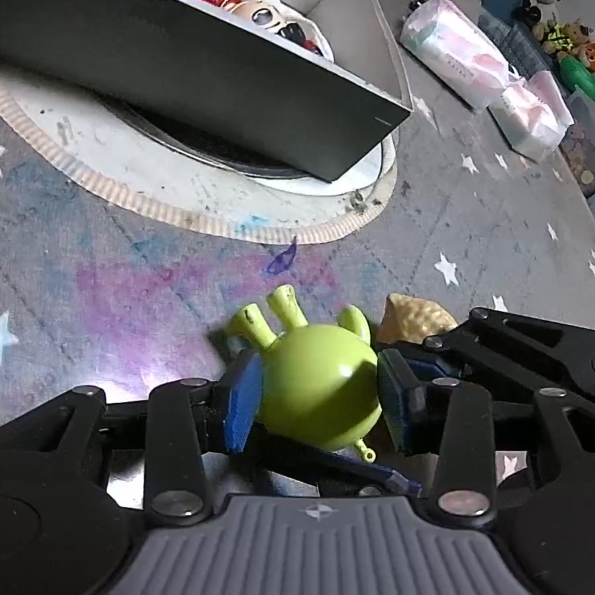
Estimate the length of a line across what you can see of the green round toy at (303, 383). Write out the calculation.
True span ≈ 4.1 cm
Edge pixels: (286, 438), (322, 323)
Apparent span = √((322 − 286)² + (438 − 323)²) = 121 px
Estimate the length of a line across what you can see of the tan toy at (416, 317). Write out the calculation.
True span ≈ 3.6 cm
Edge pixels: (381, 320), (452, 315)
Apparent span = √((452 − 381)² + (320 − 315)²) = 71 px
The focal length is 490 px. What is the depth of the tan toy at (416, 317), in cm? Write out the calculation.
Depth = focal length × true span ÷ apparent span = 490 × 3.6 ÷ 71 = 24.8 cm
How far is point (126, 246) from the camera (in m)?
0.19
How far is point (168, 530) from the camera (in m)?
0.06
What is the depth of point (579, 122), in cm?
183.7
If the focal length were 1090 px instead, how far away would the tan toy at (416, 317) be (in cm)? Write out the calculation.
Depth = focal length × true span ÷ apparent span = 1090 × 3.6 ÷ 71 = 55.3 cm
